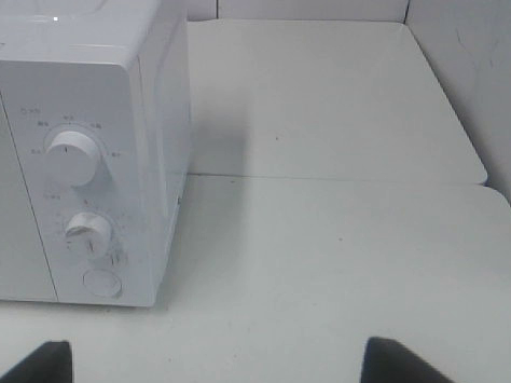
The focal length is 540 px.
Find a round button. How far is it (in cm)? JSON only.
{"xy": [90, 231], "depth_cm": 42.9}
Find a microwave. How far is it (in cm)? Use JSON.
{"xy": [29, 119], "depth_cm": 38.6}
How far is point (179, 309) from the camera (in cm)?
52.9
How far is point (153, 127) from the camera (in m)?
0.452
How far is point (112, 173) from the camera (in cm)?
41.0
